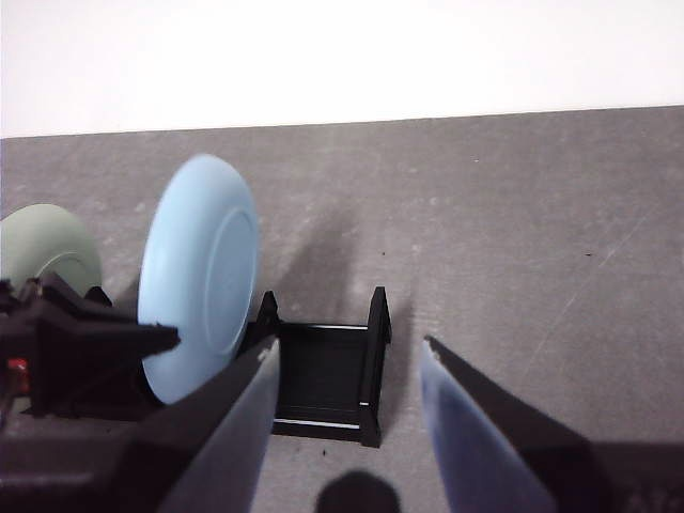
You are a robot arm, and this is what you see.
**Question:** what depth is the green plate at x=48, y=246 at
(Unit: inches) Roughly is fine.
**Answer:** 16 inches

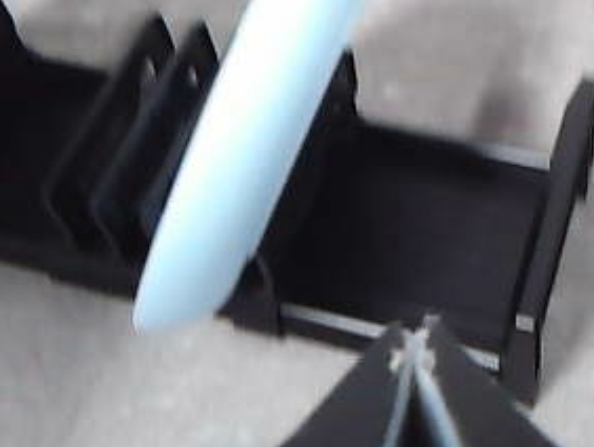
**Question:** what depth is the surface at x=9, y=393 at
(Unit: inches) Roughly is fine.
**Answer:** 18 inches

